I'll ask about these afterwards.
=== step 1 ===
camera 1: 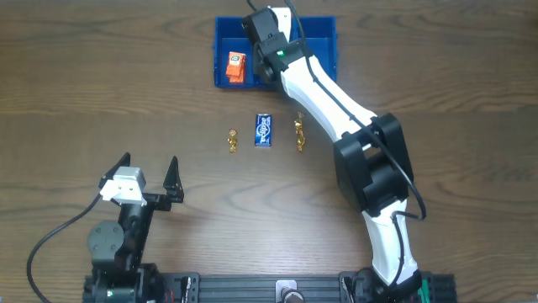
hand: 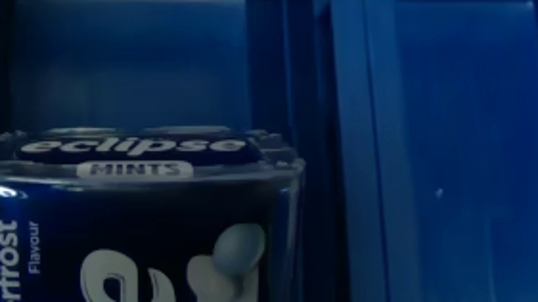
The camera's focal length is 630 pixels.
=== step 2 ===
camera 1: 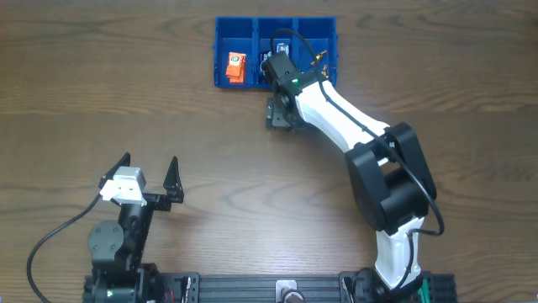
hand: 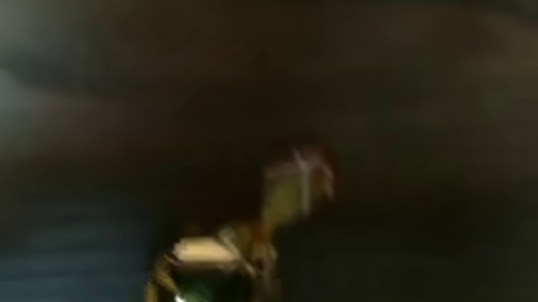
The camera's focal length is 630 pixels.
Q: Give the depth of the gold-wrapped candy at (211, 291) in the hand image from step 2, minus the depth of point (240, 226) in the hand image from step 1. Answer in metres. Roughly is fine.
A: 0.04
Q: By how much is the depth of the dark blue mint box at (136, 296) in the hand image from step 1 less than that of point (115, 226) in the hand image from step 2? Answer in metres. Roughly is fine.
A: 0.05
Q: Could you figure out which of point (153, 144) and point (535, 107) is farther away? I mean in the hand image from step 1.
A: point (535, 107)
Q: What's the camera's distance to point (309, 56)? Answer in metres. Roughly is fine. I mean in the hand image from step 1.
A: 0.16
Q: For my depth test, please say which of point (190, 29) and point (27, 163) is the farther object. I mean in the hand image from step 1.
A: point (190, 29)
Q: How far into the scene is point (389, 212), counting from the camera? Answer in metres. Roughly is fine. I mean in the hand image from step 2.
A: 0.13
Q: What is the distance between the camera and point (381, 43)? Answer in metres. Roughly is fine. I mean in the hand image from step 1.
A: 0.14
